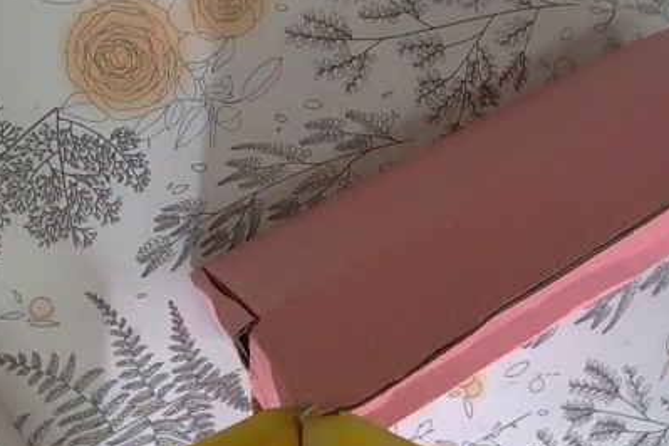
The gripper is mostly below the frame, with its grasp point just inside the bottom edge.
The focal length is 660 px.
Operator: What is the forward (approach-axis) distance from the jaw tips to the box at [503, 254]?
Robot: About 0.037 metres, forward only.
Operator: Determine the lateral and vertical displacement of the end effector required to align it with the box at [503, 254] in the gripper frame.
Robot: 0.038 metres right and 0.009 metres up, then it's aligned.
